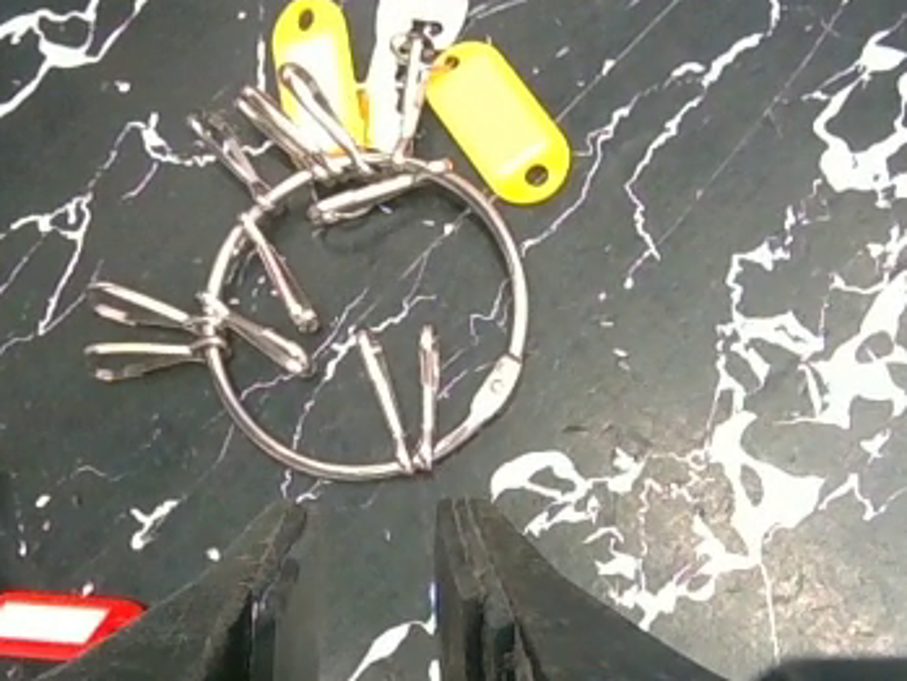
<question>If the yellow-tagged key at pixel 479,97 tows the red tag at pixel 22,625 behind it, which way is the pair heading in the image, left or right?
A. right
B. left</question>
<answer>A</answer>
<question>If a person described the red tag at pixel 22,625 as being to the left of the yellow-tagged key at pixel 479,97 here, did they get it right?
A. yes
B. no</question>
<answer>A</answer>
